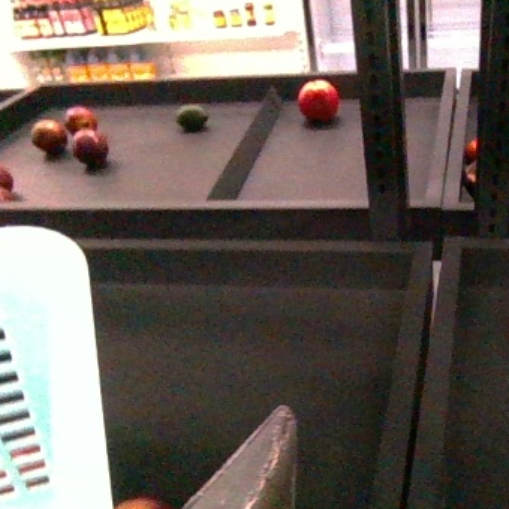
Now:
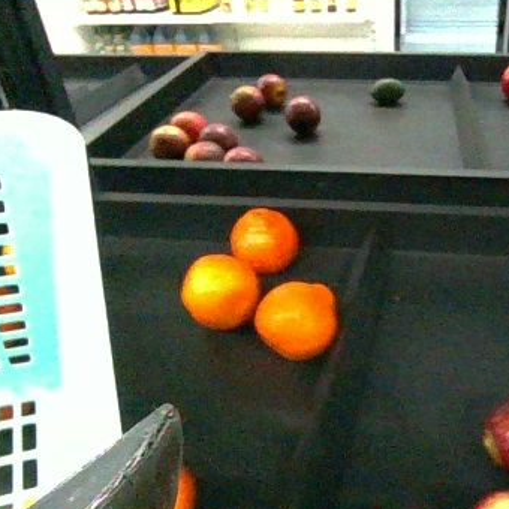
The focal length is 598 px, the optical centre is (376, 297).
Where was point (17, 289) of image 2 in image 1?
[27, 415]
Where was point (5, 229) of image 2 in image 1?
[8, 357]
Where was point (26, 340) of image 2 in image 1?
[42, 462]
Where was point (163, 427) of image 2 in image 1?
on the gripper
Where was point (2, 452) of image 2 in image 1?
out of view
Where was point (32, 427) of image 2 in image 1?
out of view
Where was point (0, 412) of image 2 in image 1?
out of view
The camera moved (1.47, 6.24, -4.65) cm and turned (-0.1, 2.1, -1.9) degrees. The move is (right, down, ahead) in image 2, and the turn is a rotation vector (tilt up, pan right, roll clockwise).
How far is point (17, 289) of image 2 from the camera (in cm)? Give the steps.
Match in image 1: (27, 415)
Lens distortion: small
Without the rotation = (27, 415) rotated by (0.1, -2.1, 1.9) degrees = (-7, 404)
Shift in y = 404 − 289 = 115 px
Pixels from centre = 404 − 297 = 107 px
Depth = (focal length × move down − pixels from centre × move ahead) / shift = (598 × 6.24 − 107 × (-4.65)) / 115 = (3731.52 − (-497.55)) / 115 = 4229.07 / 115 = 36.8 cm
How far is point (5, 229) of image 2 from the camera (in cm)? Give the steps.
Match in image 1: (8, 357)
Lens distortion: small
Without the rotation = (8, 357) rotated by (0.1, -2.1, 1.9) degrees = (-25, 344)
Shift in y = 344 − 229 = 115 px
Pixels from centre = 344 − 297 = 47 px
Depth = (focal length × move down − pixels from centre × move ahead) / shift = (598 × 6.24 − 47 × (-4.65)) / 115 = (3731.52 − (-218.55)) / 115 = 3950.07 / 115 = 34.3 cm
